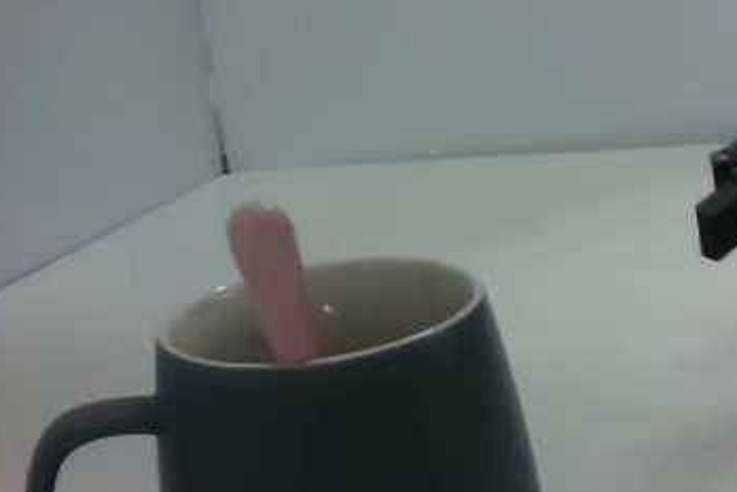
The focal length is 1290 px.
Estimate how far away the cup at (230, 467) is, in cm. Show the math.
True size ≈ 11.6 cm
Opposite edges: (32, 467), (534, 467)
Size in the image = 534 − 32 = 502 px
Distance from the camera = focal length × true size / size in the image = 1290 × 11.6 / 502 = 29.8 cm
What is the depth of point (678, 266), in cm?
57.9
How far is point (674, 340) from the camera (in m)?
0.491
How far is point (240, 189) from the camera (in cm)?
87.7
